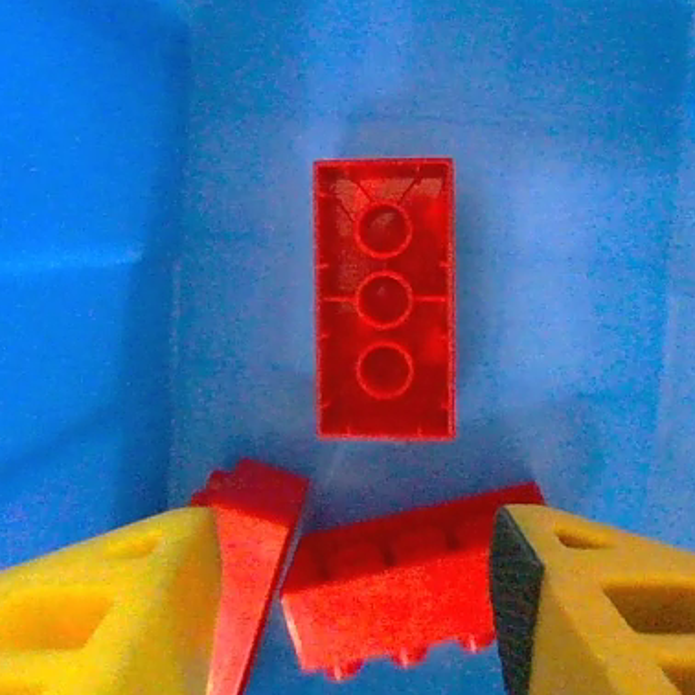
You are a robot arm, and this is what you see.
**Question:** Q: how far are the fingertips from the red lego at pixel (383, 212)?
**Answer:** 8.8 centimeters

